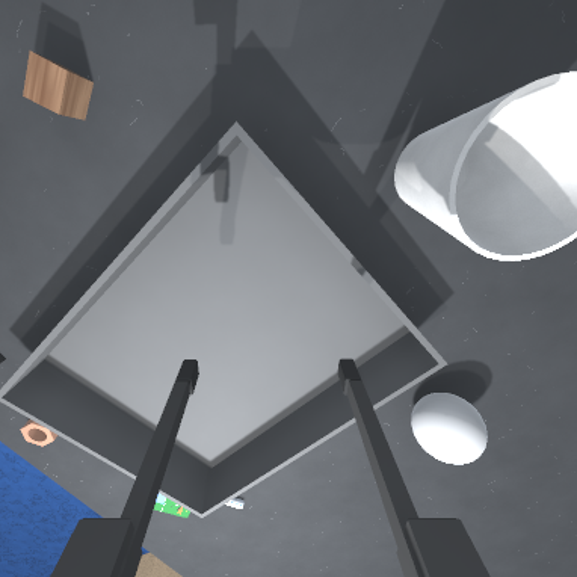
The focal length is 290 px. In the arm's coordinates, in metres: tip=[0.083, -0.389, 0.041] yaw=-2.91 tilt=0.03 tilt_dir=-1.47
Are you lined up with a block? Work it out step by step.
Block: at (56, 88)
Going straight down, the gripper lands at: (267, 296)
Error right in the image ~ -0.134 m
Error up in the image ~ 0.162 m
Image right, in the arm's axes = (cos(yaw), sin(yaw)) = (cos(-2.91), sin(-2.91)) = (-0.973, -0.230)
Image up, in the arm's axes = (-sin(yaw), cos(yaw)) = (0.230, -0.973)
Move = error right * image right + error up * image up = -0.134 * (-0.973, -0.230) + 0.162 * (0.230, -0.973) = (0.168, -0.127) m
New position = tip + move = (0.083, -0.389) + (0.168, -0.127) = (0.251, -0.516) m
Distance to move = sqrt(0.168**2 + (-0.127)**2) = 0.211 m
Lined up (within 0.02 m)? 0.211 >= 0.02, so no
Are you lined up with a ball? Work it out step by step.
Ball: at (449, 428)
Going straight down, the gripper lands at: (267, 296)
Error right in the image ~ 0.170 m
Error up in the image ~ -0.115 m
Image right, in the arm's axes = (cos(yaw), sin(yaw)) = (cos(-2.91), sin(-2.91)) = (-0.973, -0.230)
Image up, in the arm's axes = (-sin(yaw), cos(yaw)) = (0.230, -0.973)
Move = error right * image right + error up * image up = 0.170 * (-0.973, -0.230) + (-0.115) * (0.230, -0.973) = (-0.192, 0.073) m
New position = tip + move = (0.083, -0.389) + (-0.192, 0.073) = (-0.109, -0.316) m
Distance to move = sqrt((-0.192)**2 + 0.073**2) = 0.205 m
Lined up (within 0.02 m)? 0.205 >= 0.02, so no
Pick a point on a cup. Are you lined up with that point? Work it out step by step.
Cup: at (524, 166)
Going straight down, the gripper lands at: (267, 296)
Error right in the image ~ 0.166 m
Error up in the image ~ 0.113 m
Image right, in the arm's axes = (cos(yaw), sin(yaw)) = (cos(-2.91), sin(-2.91)) = (-0.973, -0.230)
Image up, in the arm's axes = (-sin(yaw), cos(yaw)) = (0.230, -0.973)
Move = error right * image right + error up * image up = 0.166 * (-0.973, -0.230) + 0.113 * (0.230, -0.973) = (-0.136, -0.148) m
New position = tip + move = (0.083, -0.389) + (-0.136, -0.148) = (-0.053, -0.537) m
Distance to move = sqrt((-0.136)**2 + (-0.148)**2) = 0.201 m
Lined up (within 0.02 m)? 0.201 >= 0.02, so no
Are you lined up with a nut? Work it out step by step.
Nut: at (37, 434)
Going straight down, the gripper lands at: (267, 296)
Error right in the image ~ -0.270 m
Error up in the image ~ -0.170 m
Image right, in the arm's axes = (cos(yaw), sin(yaw)) = (cos(-2.91), sin(-2.91)) = (-0.973, -0.230)
Image up, in the arm's axes = (-sin(yaw), cos(yaw)) = (0.230, -0.973)
Move = error right * image right + error up * image up = -0.270 * (-0.973, -0.230) + (-0.170) * (0.230, -0.973) = (0.224, 0.228) m
New position = tip + move = (0.083, -0.389) + (0.224, 0.228) = (0.307, -0.161) m
Distance to move = sqrt(0.224**2 + 0.228**2) = 0.320 m
Lined up (within 0.02 m)? 0.320 >= 0.02, so no
